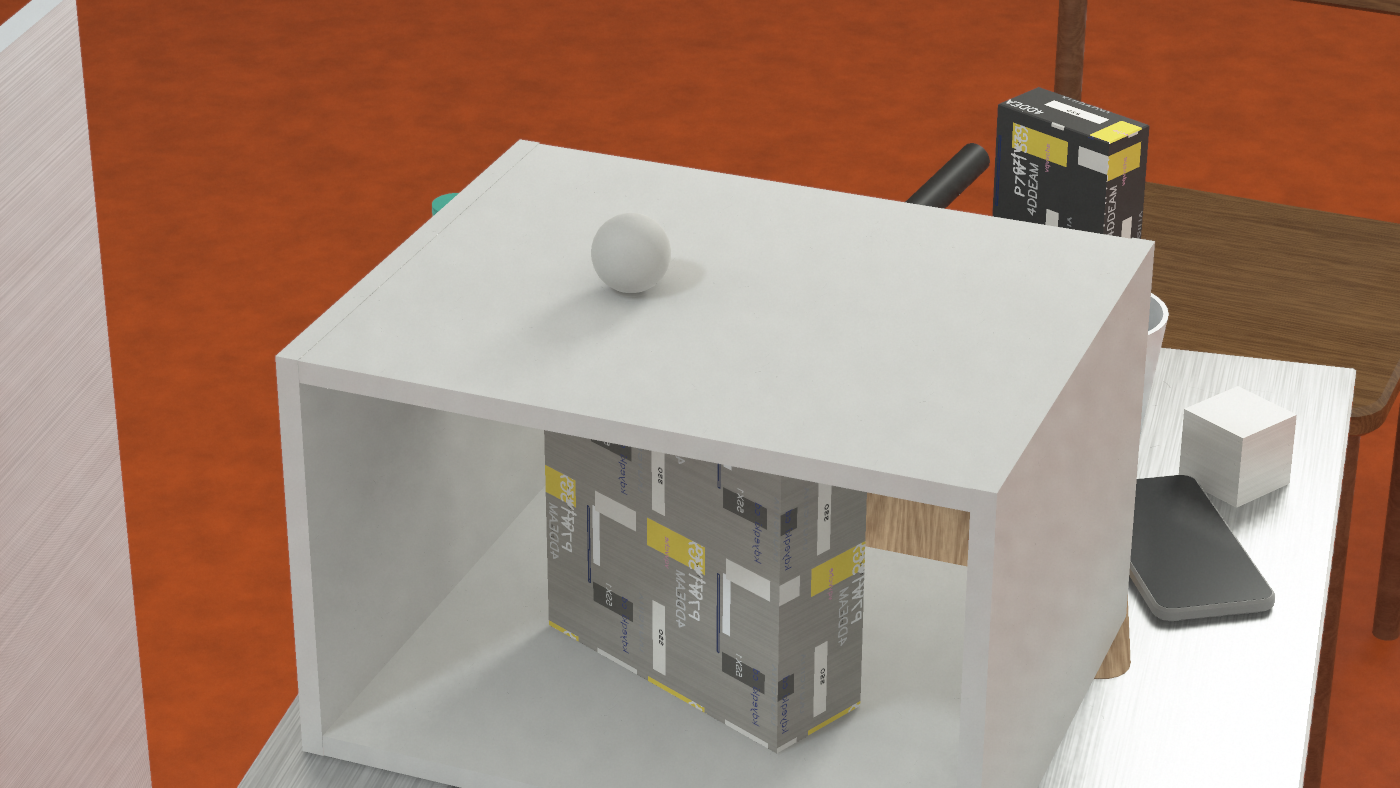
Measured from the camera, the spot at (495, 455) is 1.74 m away.
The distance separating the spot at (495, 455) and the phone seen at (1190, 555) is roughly 0.39 m.
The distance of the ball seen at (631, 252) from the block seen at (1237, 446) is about 0.45 m.
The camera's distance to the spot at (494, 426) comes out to 1.73 m.
